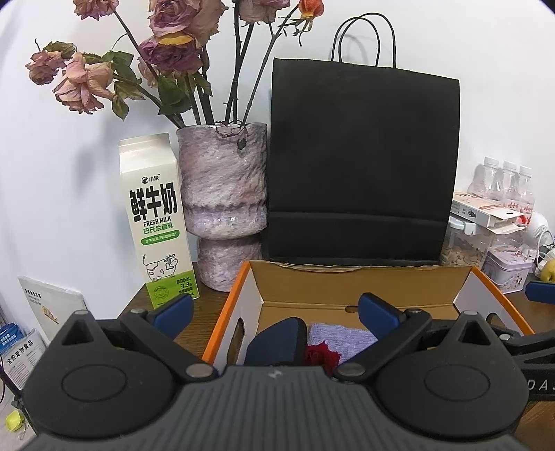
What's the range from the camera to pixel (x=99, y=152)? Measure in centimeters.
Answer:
~42.5 cm
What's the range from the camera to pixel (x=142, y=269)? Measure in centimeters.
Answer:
~30.3 cm
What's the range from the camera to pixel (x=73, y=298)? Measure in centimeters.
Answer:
~57.9 cm
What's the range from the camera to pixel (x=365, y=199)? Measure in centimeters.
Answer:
~31.7 cm
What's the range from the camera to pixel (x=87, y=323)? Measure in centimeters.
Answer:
~7.0 cm
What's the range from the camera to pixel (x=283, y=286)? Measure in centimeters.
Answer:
~33.4 cm
